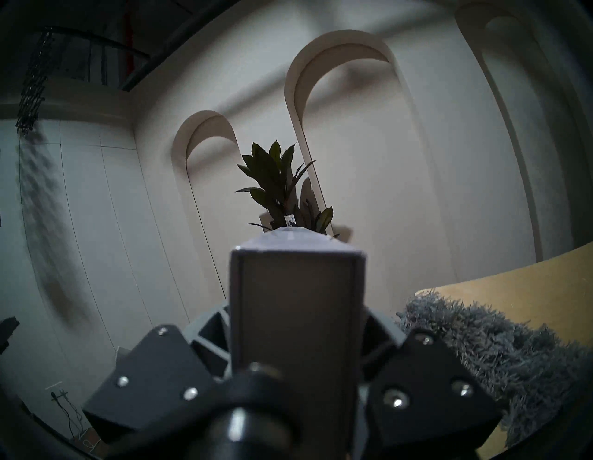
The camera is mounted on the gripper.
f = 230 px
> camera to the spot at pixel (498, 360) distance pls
approximately 17.1cm
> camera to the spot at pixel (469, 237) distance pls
approximately 127.8cm
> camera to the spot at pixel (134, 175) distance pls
approximately 212.9cm
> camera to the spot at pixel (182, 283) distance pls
approximately 225.3cm
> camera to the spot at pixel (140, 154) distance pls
approximately 222.3cm
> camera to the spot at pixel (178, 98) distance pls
approximately 195.2cm
